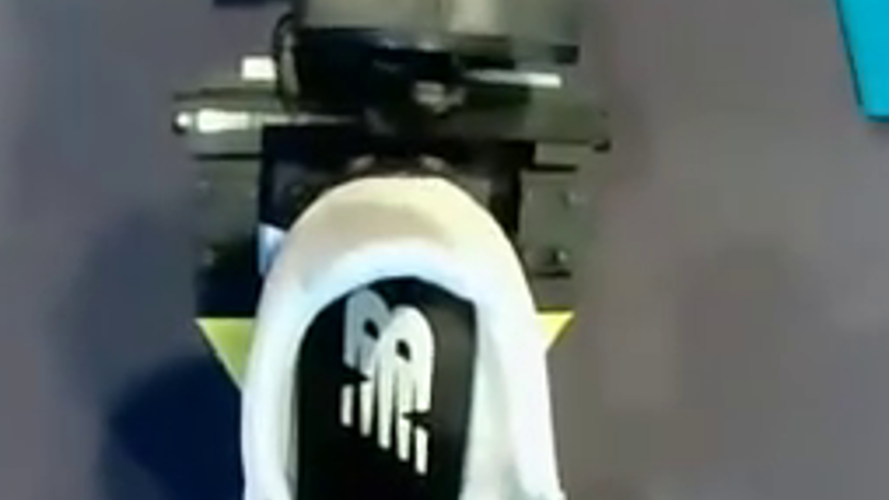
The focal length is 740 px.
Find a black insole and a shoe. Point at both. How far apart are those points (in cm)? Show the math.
Black insole: pixel (383, 368), depth: about 23.9 cm
Shoe: pixel (400, 456), depth: about 24.3 cm
Difference in the image plane: about 3.0 cm
Depth difference = 24.3 - 23.9 = 0.4 cm
Total distance = sqrt(difference in the image plane^2 + depth difference^2) = sqrt(3.0^2 + 0.4^2) = 3.0 cm
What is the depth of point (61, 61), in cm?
25.3
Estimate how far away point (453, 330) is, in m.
0.24
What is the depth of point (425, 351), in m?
0.24
